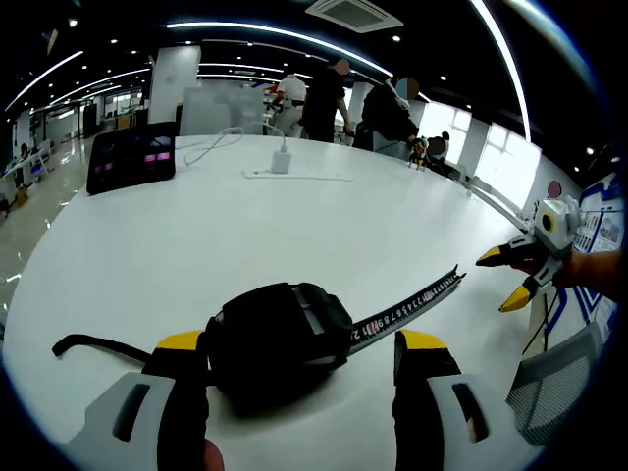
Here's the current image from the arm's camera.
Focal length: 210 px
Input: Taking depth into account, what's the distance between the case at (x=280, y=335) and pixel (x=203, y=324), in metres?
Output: 0.107 metres
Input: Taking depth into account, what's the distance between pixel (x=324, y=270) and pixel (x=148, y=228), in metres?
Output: 0.245 metres
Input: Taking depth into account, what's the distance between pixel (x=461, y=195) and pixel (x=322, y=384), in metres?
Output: 1.281 metres
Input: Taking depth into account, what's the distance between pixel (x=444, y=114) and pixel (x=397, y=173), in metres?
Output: 5.384 metres
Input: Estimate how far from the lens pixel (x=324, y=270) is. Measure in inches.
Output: 9.4 inches
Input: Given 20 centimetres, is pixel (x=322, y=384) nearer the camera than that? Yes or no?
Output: yes
